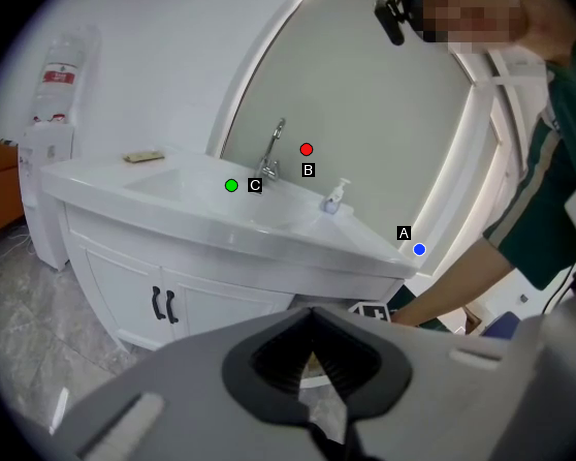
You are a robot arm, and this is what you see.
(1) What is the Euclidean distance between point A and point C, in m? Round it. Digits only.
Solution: 1.47
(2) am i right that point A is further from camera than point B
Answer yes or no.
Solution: Yes.
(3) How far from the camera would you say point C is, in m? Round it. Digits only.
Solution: 0.57
